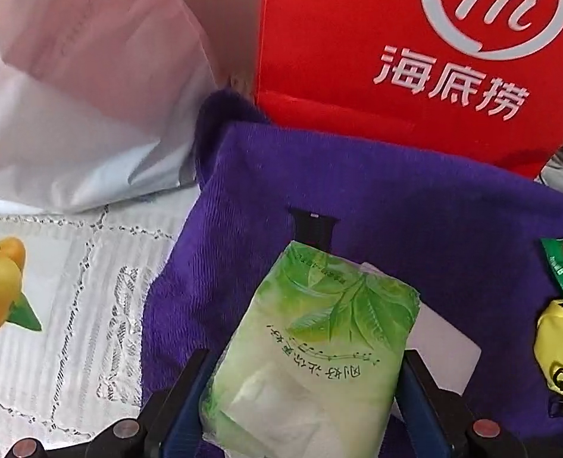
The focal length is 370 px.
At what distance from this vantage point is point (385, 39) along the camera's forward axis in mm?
167

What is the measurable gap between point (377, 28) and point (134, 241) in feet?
0.586

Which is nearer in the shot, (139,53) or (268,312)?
(268,312)

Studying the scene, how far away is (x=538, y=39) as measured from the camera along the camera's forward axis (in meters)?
0.141

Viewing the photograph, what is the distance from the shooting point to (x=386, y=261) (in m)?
0.213

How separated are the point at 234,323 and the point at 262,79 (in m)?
0.139

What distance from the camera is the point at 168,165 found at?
0.206 metres

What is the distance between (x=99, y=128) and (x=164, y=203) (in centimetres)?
7.7

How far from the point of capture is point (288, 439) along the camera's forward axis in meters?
0.083

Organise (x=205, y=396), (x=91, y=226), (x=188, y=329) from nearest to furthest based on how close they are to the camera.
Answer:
(x=205, y=396) → (x=188, y=329) → (x=91, y=226)

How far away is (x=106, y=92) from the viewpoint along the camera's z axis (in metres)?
0.141

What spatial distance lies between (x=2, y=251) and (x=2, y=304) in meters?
0.037

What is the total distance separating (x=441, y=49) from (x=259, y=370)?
17.8 centimetres

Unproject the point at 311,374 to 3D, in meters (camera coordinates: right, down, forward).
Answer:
(0.008, 0.040, 0.094)

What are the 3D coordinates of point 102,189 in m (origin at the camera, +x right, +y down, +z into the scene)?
(-0.101, -0.024, 0.188)

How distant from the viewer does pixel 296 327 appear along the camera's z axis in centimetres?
10.5

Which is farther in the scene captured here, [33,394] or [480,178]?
[480,178]

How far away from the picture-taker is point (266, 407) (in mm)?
87

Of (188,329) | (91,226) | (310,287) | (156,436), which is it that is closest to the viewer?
(156,436)

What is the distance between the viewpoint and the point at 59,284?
0.185m

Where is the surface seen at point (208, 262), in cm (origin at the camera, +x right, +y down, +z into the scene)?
(-3.4, 1.5, 16.8)

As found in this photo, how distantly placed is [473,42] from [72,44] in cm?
18.7
